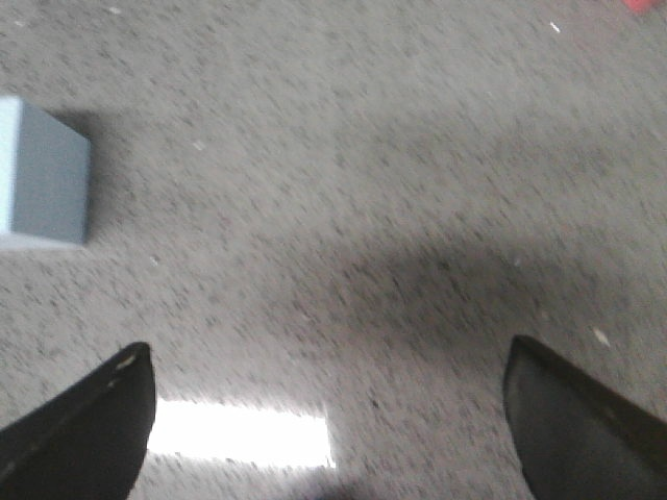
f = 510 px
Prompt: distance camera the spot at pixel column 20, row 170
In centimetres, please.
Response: 22.1 cm

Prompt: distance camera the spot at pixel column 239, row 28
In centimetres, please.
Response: 28.7 cm

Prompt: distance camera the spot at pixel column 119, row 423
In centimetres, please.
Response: 9.7 cm

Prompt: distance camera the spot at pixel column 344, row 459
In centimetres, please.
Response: 25.3 cm

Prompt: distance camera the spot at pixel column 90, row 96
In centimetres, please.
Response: 28.4 cm

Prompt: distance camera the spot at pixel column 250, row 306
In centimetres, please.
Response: 26.5 cm

